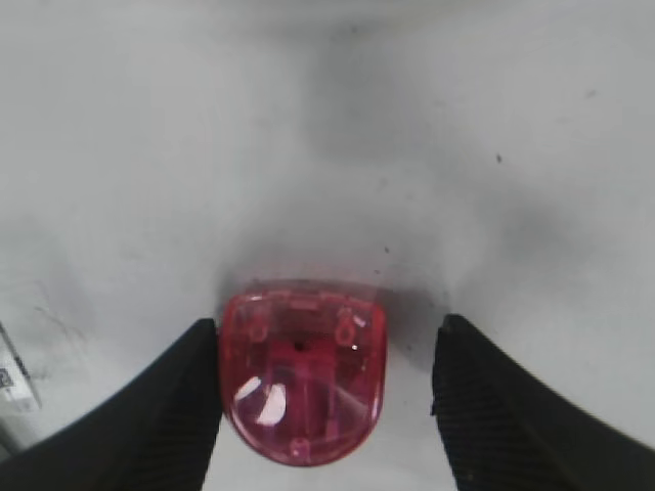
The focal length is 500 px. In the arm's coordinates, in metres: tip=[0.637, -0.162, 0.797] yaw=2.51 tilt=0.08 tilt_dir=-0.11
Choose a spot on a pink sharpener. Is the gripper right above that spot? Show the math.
Pink sharpener: at (303, 370)
Spot straight below the gripper: (325, 332)
Offset right in the picture: about -0.004 m
Offset up in the picture: about 0.000 m
Picture right, in the arm's axes = (cos(yaw), sin(yaw)) = (cos(2.51), sin(2.51)) = (-0.807, 0.590)
Picture up, in the arm's axes = (-sin(yaw), cos(yaw)) = (-0.590, -0.807)
Move = offset right * picture right + offset up * picture up = -0.004 * (-0.807, 0.590) + 0.000 * (-0.590, -0.807) = (0.003, -0.002) m
New position = tip + move = (0.637, -0.162) + (0.003, -0.002) = (0.640, -0.164) m
Distance to move = sqrt(0.003^2 + (-0.002)^2) = 0.004 m
Lined up (within 0.02 m)? 0.004 < 0.02, so yes
